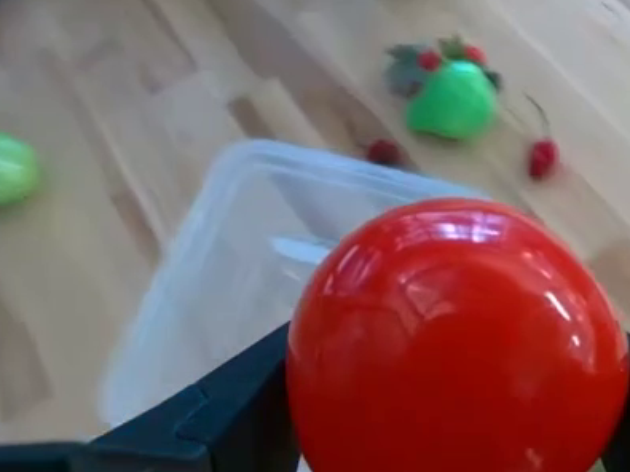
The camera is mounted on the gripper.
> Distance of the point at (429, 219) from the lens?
About 79 millimeters.
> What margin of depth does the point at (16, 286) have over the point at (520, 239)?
About 301 millimeters.
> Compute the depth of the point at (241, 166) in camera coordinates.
About 385 millimeters.
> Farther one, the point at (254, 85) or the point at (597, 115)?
The point at (254, 85).
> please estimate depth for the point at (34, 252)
About 385 millimeters.
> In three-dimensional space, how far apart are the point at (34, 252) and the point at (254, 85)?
About 196 millimeters.
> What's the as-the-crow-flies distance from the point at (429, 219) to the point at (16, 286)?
About 367 millimeters.
